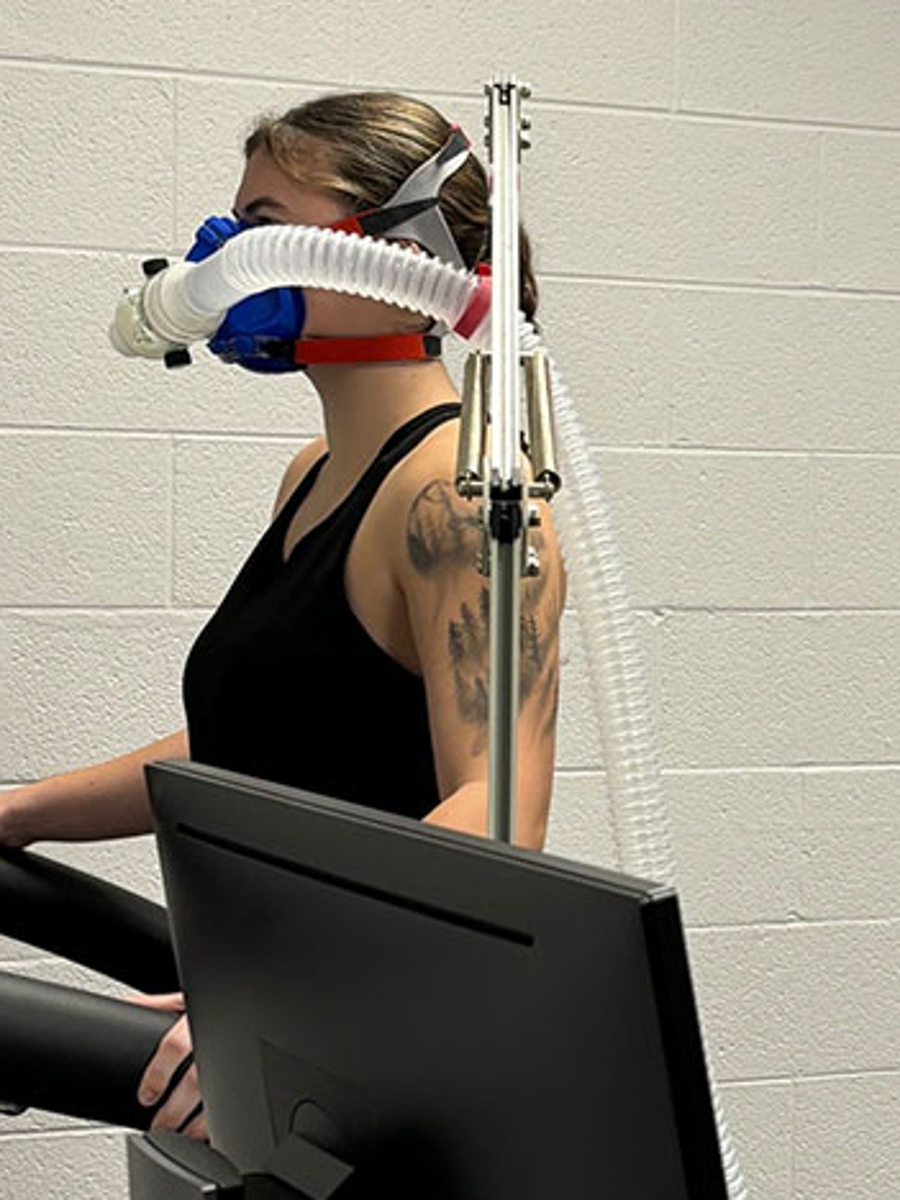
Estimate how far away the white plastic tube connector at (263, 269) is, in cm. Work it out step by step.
Edge pixels: (116, 307), (489, 281)
Physical size ≈ 24.5 cm
Size in the image = √((489 − 116)² + (307 − 281)²) = 374 px
Focal length ≈ 2520 px
Depth = focal length × physical size / size in the image = 2520 × 24.5 / 374 = 165.1 cm
